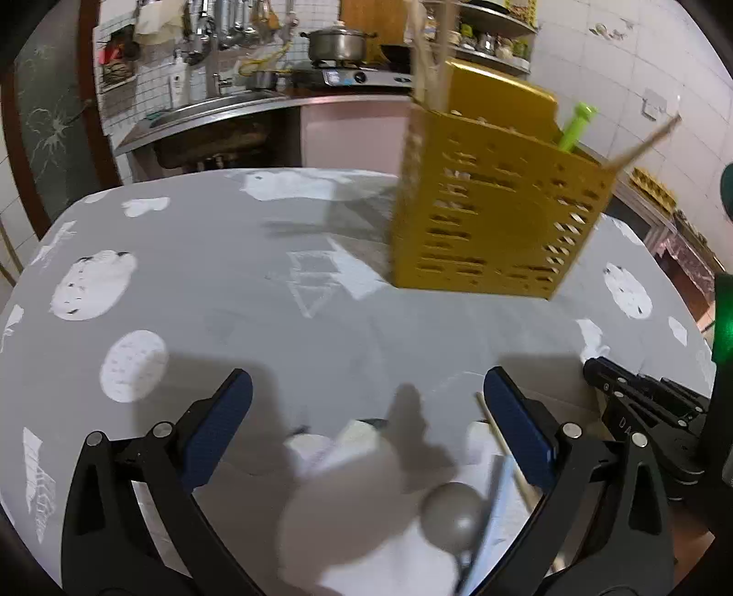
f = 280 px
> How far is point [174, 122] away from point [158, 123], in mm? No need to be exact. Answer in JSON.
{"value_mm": 168}
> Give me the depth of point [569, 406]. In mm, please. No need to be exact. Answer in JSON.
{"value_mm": 150}
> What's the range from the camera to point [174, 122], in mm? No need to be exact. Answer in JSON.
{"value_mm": 586}
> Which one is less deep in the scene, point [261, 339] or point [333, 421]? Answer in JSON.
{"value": "point [333, 421]"}
